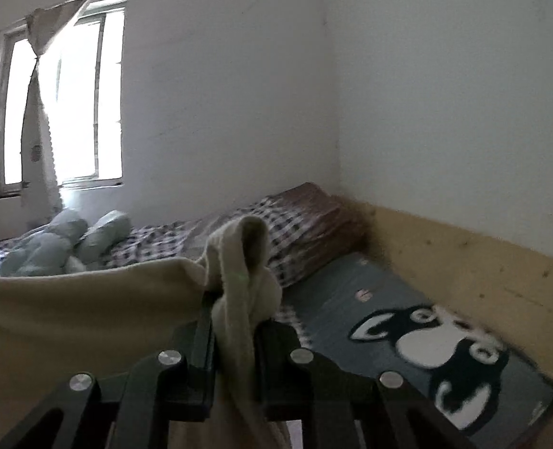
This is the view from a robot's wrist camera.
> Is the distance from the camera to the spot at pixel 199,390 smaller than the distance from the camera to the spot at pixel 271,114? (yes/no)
yes
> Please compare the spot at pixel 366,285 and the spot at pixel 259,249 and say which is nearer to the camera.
the spot at pixel 259,249
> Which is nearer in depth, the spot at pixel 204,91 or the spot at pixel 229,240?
the spot at pixel 229,240
